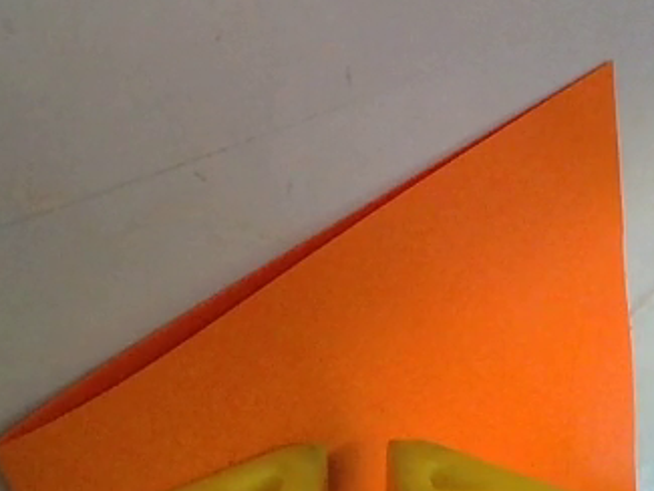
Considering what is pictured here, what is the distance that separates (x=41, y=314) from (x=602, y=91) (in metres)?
0.086

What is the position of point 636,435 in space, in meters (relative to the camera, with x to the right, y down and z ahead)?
(0.059, 0.036, 0.153)

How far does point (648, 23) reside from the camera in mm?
121

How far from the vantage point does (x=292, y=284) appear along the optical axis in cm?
8.5

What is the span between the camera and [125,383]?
0.245 ft

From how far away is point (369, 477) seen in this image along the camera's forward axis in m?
0.102

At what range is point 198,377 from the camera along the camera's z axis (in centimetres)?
8.0

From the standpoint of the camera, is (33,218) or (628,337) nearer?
(33,218)

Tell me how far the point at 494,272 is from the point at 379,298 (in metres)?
0.022

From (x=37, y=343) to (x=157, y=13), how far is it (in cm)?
3.0

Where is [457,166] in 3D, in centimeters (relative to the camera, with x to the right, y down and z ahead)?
(1.6, -1.0, 9.8)

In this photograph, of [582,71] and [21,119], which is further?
[582,71]

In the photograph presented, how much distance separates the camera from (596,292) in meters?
0.129

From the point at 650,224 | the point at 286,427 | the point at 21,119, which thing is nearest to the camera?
the point at 21,119

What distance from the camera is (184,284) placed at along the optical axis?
0.252ft

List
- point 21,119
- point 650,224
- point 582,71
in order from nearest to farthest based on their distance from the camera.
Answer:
point 21,119, point 582,71, point 650,224

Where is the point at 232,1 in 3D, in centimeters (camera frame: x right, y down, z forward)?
(-0.9, -2.3, 7.2)

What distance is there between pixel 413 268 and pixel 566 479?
0.062 meters

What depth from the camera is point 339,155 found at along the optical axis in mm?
85

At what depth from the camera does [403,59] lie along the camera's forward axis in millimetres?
88

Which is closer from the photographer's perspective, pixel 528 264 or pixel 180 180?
pixel 180 180

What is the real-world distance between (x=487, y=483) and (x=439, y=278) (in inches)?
1.16
